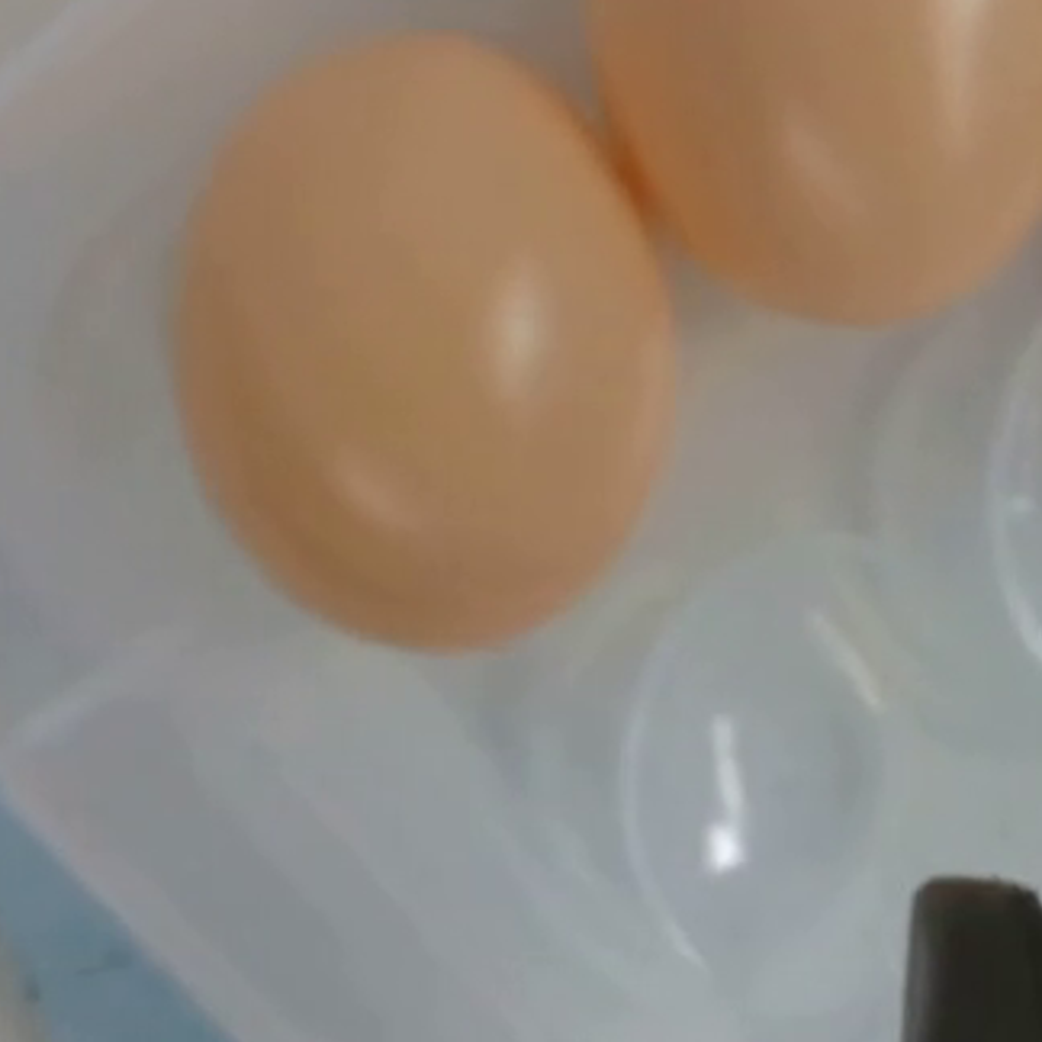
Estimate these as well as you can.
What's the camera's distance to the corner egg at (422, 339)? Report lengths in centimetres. The corner egg at (422, 339) sits about 14.9 cm away.
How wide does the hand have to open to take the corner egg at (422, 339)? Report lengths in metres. Close to 0.041 m.
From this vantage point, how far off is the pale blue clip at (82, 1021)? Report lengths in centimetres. The camera is 21.2 cm from the pale blue clip at (82, 1021).
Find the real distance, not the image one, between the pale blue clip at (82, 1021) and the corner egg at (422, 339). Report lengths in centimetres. Around 10.1 cm, point to point.
